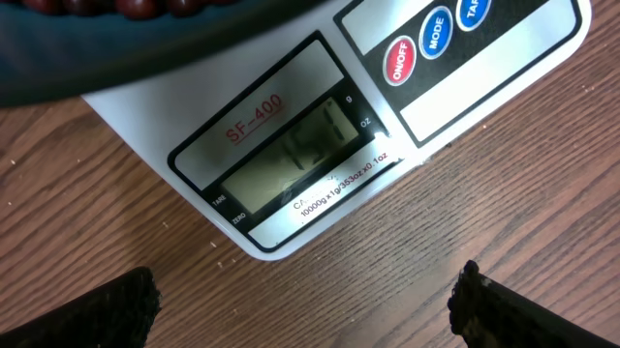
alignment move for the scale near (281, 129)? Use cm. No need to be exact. 1 cm left, 4 cm up.
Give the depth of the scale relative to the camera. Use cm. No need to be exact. Approximately 11 cm.
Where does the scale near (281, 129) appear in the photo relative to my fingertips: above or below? Above.
